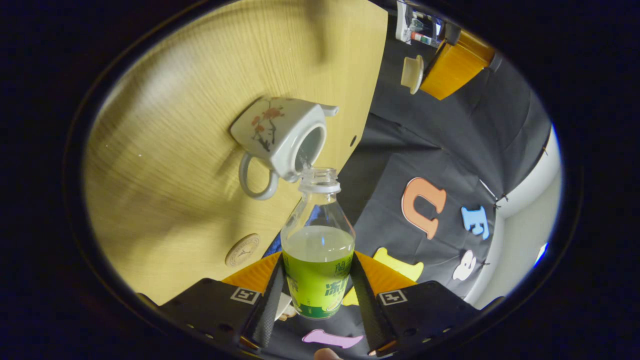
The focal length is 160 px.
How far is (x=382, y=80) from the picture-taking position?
0.69 m

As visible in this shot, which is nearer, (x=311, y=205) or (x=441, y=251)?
(x=311, y=205)

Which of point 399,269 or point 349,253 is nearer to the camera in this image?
point 349,253

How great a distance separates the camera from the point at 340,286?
0.365 feet

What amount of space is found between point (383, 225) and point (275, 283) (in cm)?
66.2

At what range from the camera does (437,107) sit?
1.966ft

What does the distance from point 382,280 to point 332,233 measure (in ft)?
0.18

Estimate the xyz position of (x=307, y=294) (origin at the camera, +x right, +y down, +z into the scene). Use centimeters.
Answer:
(-1.2, 10.8, 10.6)

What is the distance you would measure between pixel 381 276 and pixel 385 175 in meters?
0.74

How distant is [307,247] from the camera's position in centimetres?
10.4

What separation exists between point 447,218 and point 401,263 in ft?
1.44

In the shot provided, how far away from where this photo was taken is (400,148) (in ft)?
2.88

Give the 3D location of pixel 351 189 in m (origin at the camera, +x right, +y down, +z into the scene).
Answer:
(0.140, 0.029, 0.712)

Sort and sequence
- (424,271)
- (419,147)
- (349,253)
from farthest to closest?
(419,147) → (424,271) → (349,253)

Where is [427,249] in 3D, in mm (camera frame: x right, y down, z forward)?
(551, 381, 622)

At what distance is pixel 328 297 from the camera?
0.11m

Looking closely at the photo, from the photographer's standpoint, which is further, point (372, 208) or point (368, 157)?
point (368, 157)

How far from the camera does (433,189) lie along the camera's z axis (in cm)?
77.5

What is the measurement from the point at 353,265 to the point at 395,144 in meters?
0.96

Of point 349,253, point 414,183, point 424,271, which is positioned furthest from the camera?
point 414,183

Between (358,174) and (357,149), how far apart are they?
0.569 ft

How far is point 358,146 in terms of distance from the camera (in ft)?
2.72

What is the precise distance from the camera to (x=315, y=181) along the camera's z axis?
4.57 inches
